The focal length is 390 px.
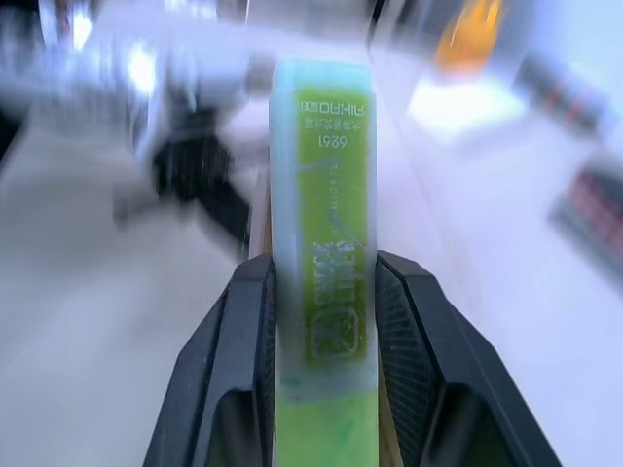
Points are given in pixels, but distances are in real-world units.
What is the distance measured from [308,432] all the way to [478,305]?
0.294m

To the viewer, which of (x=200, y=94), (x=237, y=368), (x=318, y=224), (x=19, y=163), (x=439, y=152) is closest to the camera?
(x=237, y=368)

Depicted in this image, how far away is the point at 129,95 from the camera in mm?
235

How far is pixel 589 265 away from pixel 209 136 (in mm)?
427

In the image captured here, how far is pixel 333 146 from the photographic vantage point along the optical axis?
0.090 meters

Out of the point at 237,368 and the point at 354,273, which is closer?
the point at 237,368

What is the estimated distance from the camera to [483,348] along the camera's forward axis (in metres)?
0.063

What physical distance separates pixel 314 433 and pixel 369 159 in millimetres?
70

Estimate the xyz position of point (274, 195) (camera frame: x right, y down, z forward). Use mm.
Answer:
(-8, -9, 93)

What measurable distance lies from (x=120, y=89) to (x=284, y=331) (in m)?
0.217

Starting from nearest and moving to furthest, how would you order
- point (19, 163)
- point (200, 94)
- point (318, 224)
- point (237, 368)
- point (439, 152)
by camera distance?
point (237, 368) → point (318, 224) → point (200, 94) → point (19, 163) → point (439, 152)

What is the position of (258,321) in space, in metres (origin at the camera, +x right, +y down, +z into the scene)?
(-0.008, 0.015, 0.067)

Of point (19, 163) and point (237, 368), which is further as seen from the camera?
point (19, 163)

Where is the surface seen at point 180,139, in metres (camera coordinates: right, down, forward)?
(-0.075, -0.056, 0.227)

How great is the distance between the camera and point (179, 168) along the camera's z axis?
231 millimetres

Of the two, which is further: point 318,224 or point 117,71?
point 117,71

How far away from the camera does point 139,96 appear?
0.231 meters

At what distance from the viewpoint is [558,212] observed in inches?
18.53

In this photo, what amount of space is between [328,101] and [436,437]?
0.072 metres

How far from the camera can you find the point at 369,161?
9.4cm

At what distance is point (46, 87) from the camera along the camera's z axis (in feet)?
0.800

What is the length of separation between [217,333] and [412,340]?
0.035 metres

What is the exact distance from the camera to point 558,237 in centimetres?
43.9
